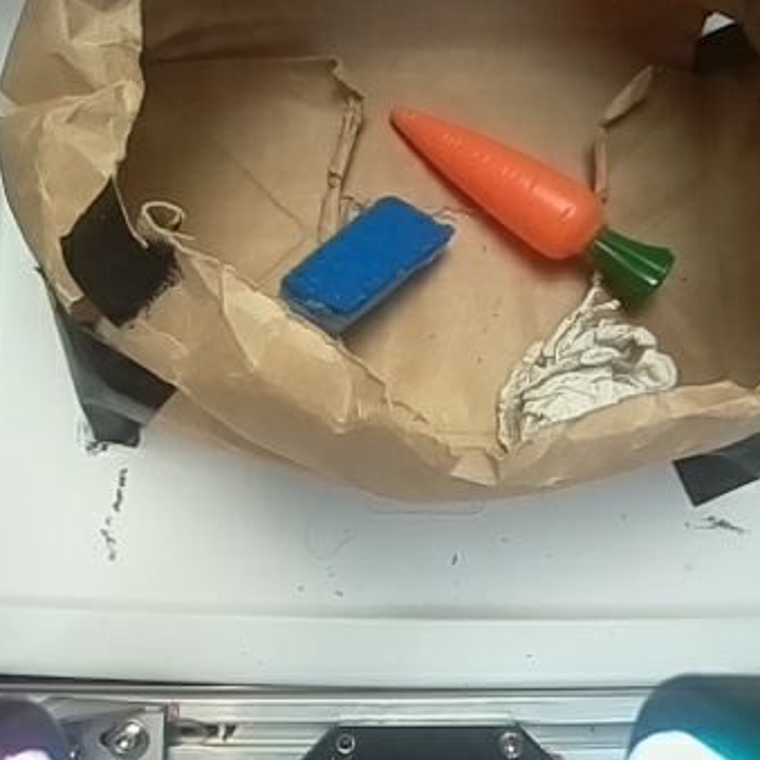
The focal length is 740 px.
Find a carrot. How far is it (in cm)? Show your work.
Position in the image: (507, 187)
Opposite edges: (416, 110), (653, 288)
Size in pixels = sqrt((653 - 416)^2 + (288 - 110)^2) = 296 px
Actual size ≈ 11.5 cm
Depth = focal length * actual size / size in pixels = 740 * 11.5 / 296 = 28.8 cm
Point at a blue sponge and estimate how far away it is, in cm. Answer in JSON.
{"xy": [368, 263], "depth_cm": 25.9}
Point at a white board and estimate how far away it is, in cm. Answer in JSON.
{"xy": [404, 566], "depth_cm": 28.4}
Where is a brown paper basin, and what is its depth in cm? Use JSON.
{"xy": [68, 117], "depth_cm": 18.7}
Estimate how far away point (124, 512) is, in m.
0.290
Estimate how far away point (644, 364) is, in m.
0.246
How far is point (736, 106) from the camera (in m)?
0.274
